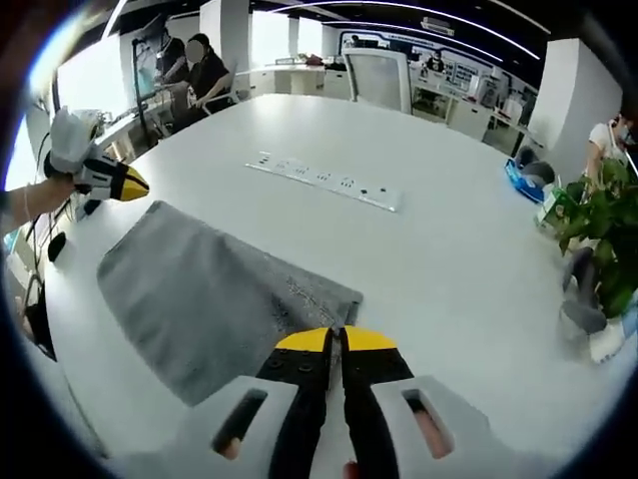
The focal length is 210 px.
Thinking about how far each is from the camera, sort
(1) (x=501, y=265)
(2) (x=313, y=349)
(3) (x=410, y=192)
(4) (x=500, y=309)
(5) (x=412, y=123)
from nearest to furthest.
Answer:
(2) (x=313, y=349)
(4) (x=500, y=309)
(1) (x=501, y=265)
(3) (x=410, y=192)
(5) (x=412, y=123)

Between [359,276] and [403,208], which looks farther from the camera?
[403,208]

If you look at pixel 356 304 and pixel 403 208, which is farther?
pixel 403 208

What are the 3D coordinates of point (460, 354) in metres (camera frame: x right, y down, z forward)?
(0.139, 0.117, 0.154)

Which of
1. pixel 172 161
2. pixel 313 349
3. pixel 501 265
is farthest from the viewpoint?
pixel 172 161

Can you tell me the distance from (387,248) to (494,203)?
29.2 centimetres

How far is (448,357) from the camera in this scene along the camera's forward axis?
0.15m

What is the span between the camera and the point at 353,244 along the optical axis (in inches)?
9.77

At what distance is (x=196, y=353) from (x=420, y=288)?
0.24 meters

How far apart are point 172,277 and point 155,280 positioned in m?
0.03

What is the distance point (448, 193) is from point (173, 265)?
17.17 inches

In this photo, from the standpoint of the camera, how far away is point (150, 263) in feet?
0.69

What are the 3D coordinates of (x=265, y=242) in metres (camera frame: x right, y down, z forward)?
(-0.063, 0.003, 0.247)

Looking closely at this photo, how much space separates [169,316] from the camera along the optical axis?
0.558 ft

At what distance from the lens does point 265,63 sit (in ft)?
11.65

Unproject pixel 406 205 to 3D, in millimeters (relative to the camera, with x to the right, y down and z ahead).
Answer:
(130, -50, 295)

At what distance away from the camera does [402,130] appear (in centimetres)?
51.3

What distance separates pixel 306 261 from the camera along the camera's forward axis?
231 mm

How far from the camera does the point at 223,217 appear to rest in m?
0.27

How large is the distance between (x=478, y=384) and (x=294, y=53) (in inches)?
246.80

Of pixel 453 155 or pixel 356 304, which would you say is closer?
pixel 356 304

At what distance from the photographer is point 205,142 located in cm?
45.5

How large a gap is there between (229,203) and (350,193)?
181 mm
